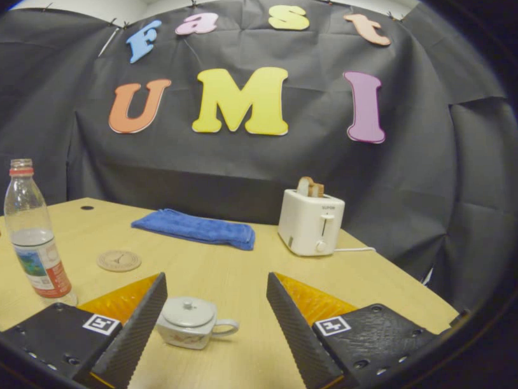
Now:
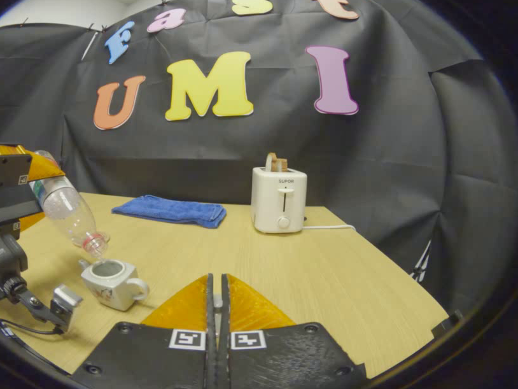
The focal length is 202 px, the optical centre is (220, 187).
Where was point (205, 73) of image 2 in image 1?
[240, 86]
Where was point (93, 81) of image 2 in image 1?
[112, 79]
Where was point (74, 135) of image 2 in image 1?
[85, 135]
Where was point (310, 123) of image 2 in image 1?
[340, 149]
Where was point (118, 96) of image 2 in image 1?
[138, 98]
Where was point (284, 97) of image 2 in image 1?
[319, 121]
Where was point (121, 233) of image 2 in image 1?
[152, 254]
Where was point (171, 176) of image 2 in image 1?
[194, 190]
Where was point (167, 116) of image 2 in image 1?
[194, 127]
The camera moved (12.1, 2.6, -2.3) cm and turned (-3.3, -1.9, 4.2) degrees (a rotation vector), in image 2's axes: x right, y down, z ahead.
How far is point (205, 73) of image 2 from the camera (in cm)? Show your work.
Same point in image 1: (240, 86)
Lens distortion: too large to triangulate
Depth by eye ≈ 68.4 cm
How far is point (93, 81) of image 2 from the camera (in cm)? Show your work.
Same point in image 1: (112, 79)
Lens distortion: too large to triangulate
Depth by eye ≈ 86.4 cm
